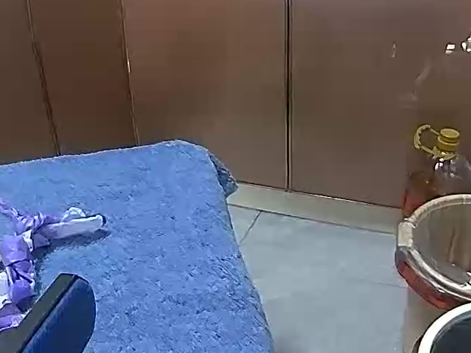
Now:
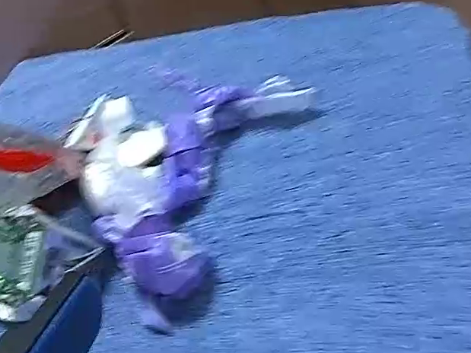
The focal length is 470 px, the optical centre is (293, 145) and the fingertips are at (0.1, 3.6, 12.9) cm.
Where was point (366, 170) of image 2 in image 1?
[142, 269]
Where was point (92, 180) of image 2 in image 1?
out of view
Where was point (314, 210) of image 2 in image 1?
[110, 298]
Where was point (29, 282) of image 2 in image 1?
out of view
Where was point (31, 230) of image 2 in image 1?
out of view
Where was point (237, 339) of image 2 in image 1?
out of view
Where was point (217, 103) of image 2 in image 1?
[34, 227]
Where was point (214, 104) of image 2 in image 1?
[33, 228]
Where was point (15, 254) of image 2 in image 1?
out of view
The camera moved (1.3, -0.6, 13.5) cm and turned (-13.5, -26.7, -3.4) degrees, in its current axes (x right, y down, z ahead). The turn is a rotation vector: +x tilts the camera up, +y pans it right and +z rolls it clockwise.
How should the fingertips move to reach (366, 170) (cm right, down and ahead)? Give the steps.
Match in image 1: (142, 269)
Lens distortion: too large to triangulate
Depth by eye ~ 28.4 cm
Right of the camera = (x - centre x) * depth / focal length = (366 - 293) * 28.4 / 470 = 4.4 cm
Down from the camera = (y - centre y) * depth / focal length = (170 - 145) * 28.4 / 470 = 1.5 cm
From the fingertips = (right, down, depth) - fingertips = (4.4, 1.5, 28.4) - (0.1, 3.6, 12.9) = (4.3, -2.1, 15.5) cm
If I closed now, would that point be between the fingertips? no
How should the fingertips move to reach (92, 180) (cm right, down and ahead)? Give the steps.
Match in image 1: out of view, so can't triangulate
Depth by eye ~ 28.4 cm
Right of the camera ~ -13.0 cm
Down from the camera ~ 2.3 cm
From the fingertips = (right, down, depth) - fingertips = (-13.0, 2.3, 28.4) - (0.1, 3.6, 12.9) = (-13.1, -1.3, 15.5) cm
If I closed now, would that point be between the fingertips? no
